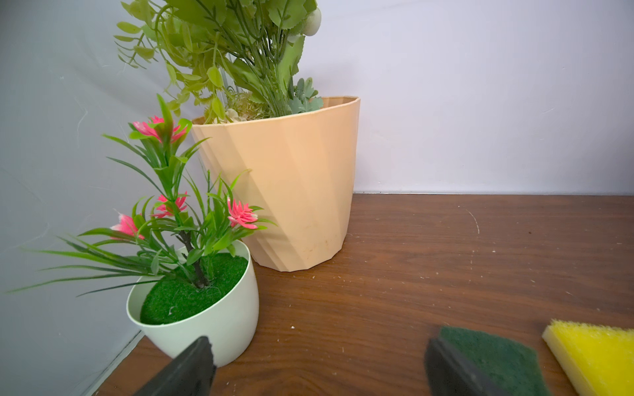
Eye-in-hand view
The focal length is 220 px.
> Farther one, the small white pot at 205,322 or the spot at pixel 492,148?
The spot at pixel 492,148
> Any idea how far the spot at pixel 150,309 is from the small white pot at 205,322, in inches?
2.3 inches
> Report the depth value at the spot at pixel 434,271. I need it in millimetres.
280 millimetres
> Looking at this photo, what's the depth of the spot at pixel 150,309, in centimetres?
18.4 centimetres
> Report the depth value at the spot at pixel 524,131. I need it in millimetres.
380 millimetres
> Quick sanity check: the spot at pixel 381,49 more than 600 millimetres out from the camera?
No
